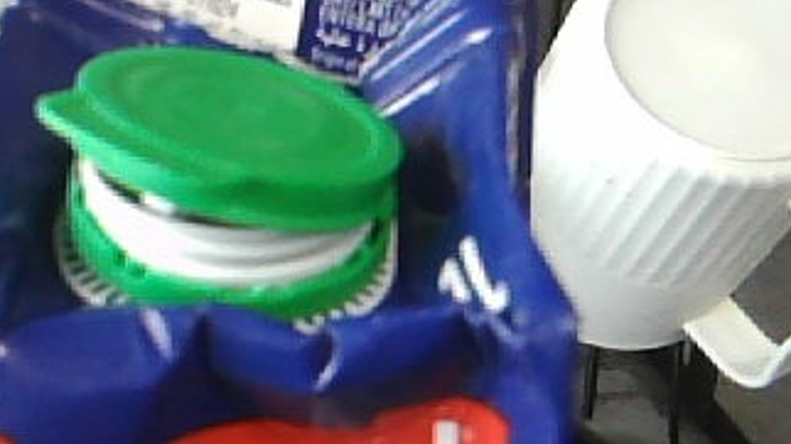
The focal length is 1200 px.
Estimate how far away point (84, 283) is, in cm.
9.9
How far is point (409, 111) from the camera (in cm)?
11.9
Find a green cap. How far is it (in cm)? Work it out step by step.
Position in the image: (239, 138)
Edges: (37, 105), (395, 165)
Apparent size = sqrt((395 - 37)^2 + (165 - 105)^2) = 363 px
Physical size ≈ 3.0 cm
Distance = focal length * physical size / apparent size = 1200 * 3.0 / 363 = 9.9 cm
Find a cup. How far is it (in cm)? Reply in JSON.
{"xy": [708, 84], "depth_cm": 29.0}
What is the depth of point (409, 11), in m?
0.137
